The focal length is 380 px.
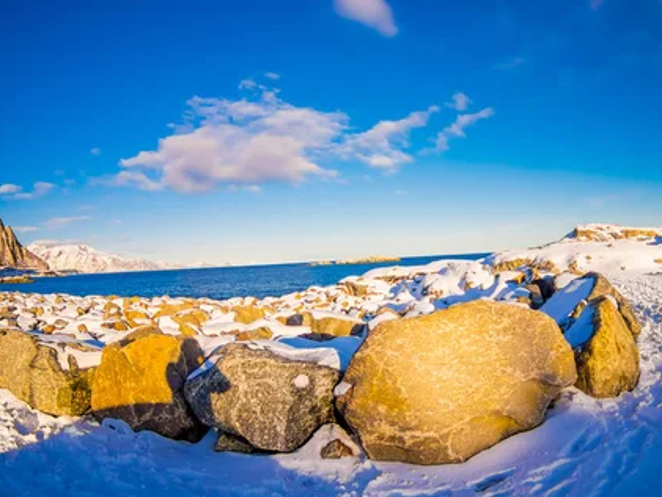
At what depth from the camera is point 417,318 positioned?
5.61 metres

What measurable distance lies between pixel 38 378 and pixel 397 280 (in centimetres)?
3151

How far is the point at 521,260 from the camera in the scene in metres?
28.6

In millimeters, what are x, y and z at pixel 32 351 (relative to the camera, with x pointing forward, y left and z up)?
(7752, 5614, -1982)

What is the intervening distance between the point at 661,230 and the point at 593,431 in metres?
45.8

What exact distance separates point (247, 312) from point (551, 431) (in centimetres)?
1466

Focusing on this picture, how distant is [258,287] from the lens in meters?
61.8

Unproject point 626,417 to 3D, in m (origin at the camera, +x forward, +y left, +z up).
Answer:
(4.83, -4.06, -2.33)

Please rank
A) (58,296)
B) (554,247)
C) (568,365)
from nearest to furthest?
(568,365) → (554,247) → (58,296)

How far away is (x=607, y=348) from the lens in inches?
218

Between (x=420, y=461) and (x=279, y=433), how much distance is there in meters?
2.07

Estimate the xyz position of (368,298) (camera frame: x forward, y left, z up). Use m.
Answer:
(26.33, -2.79, -3.53)

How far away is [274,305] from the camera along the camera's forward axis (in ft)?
76.2

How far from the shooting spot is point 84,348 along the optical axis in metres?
8.10

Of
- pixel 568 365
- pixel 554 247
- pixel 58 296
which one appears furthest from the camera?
pixel 58 296

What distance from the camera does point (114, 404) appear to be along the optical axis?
6.82m

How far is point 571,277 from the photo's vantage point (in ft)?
39.8

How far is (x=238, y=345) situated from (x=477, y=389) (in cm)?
404

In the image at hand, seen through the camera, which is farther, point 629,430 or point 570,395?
point 570,395

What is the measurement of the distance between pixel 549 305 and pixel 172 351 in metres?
8.38

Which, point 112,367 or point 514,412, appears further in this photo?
point 112,367

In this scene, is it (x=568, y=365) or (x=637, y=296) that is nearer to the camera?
(x=568, y=365)

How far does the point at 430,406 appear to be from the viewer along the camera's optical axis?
16.8ft
